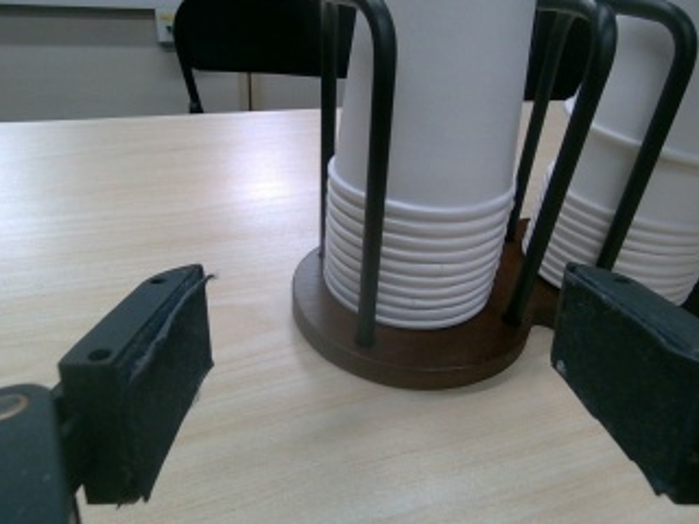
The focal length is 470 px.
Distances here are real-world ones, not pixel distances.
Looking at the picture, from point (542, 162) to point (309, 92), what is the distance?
50.11 inches

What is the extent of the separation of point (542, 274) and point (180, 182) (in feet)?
0.811

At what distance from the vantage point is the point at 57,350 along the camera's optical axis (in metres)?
0.185

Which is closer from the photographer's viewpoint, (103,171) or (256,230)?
(256,230)

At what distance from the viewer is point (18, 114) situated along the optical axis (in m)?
1.324

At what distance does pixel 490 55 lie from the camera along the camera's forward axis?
14.7 cm

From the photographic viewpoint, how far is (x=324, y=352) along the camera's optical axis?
0.623 ft

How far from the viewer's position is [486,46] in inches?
5.72

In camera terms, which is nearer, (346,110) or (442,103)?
(442,103)

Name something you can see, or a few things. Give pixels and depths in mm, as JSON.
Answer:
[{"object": "cup holder", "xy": [418, 348], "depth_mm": 185}]

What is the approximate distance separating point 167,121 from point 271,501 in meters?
0.417

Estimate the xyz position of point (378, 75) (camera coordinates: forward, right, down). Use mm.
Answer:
(135, 8, -53)

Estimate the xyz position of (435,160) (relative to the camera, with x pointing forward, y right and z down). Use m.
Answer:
(0.159, 0.029, -0.034)

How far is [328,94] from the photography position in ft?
0.651

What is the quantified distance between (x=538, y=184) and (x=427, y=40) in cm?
26.6

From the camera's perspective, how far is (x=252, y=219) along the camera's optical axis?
292mm

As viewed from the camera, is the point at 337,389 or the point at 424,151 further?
the point at 337,389

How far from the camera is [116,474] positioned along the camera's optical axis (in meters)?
0.066
